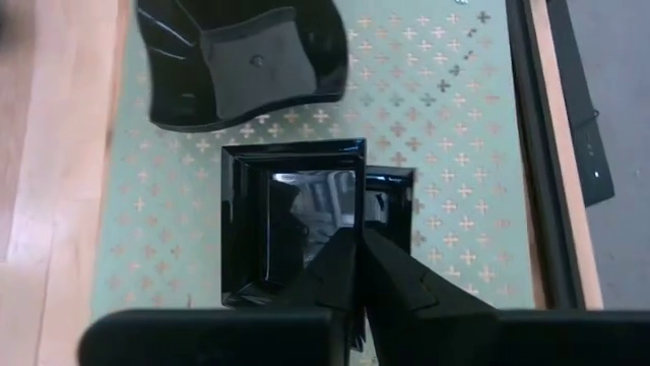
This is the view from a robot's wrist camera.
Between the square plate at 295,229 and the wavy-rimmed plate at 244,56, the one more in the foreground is the square plate.
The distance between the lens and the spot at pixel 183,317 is four centimetres.
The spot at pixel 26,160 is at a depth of thirty-three centimetres.
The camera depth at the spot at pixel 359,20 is nineteen centimetres.
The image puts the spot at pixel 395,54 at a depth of eighteen centimetres.
